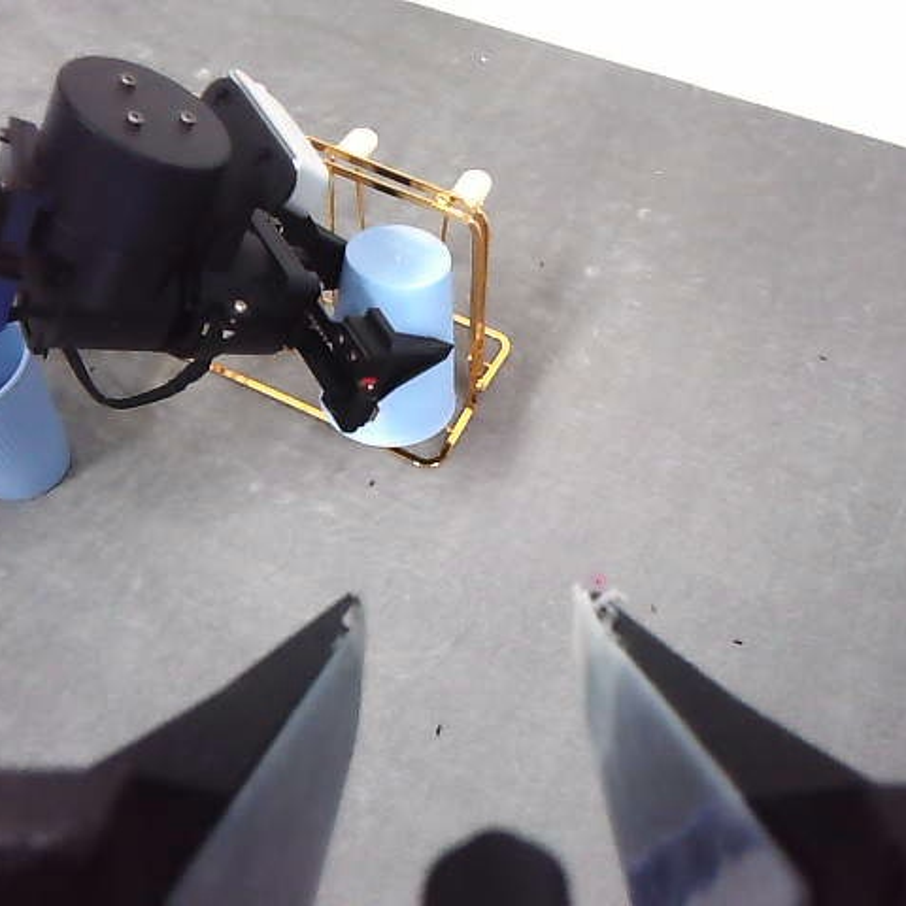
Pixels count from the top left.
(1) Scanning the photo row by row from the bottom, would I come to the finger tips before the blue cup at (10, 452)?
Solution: Yes.
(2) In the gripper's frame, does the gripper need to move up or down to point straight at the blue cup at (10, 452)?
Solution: Down.
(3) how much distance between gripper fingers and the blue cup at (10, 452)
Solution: Roughly 0.439m.
